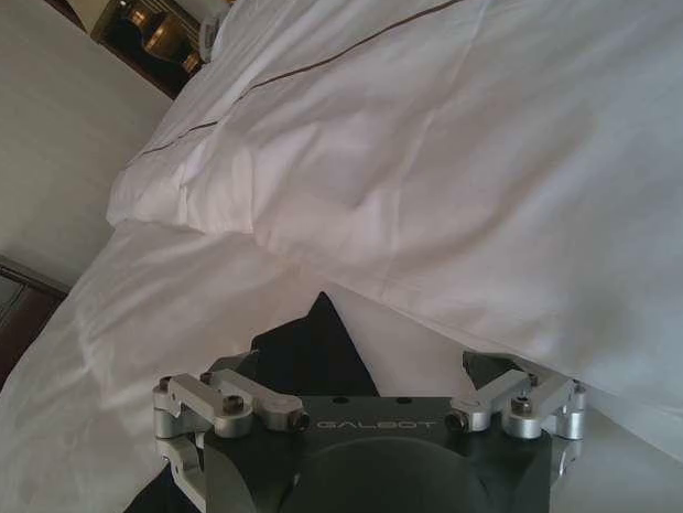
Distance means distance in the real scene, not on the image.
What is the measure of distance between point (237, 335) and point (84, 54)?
341.4 cm

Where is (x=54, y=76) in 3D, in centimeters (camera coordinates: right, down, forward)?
(-193.3, -121.1, 288.6)

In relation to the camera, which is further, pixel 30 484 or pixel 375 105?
pixel 30 484

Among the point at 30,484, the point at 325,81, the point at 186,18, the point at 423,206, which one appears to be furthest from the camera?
the point at 186,18

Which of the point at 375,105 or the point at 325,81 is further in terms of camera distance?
the point at 325,81

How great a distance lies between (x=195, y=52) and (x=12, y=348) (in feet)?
6.510

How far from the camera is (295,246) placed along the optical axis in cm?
30.9

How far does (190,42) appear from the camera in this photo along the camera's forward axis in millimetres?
2109

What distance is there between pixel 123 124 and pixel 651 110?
11.667ft

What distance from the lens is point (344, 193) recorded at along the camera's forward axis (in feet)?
0.869

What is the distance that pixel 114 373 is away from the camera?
573 millimetres

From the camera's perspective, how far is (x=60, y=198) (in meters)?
2.953

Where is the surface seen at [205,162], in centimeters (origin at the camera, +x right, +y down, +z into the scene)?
(-17.7, -12.2, 56.2)

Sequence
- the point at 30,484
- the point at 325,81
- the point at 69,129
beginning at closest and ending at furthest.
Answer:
the point at 325,81 → the point at 30,484 → the point at 69,129

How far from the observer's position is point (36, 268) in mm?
2904

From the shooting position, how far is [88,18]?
6.161 ft

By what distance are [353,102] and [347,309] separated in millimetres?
142

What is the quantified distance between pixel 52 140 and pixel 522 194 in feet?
11.467

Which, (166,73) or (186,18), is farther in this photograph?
(166,73)

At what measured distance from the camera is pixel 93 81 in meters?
3.011

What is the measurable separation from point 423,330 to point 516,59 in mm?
142

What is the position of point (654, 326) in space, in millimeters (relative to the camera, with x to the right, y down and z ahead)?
(94, 21, 128)

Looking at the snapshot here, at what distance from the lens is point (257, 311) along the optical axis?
1.286 feet
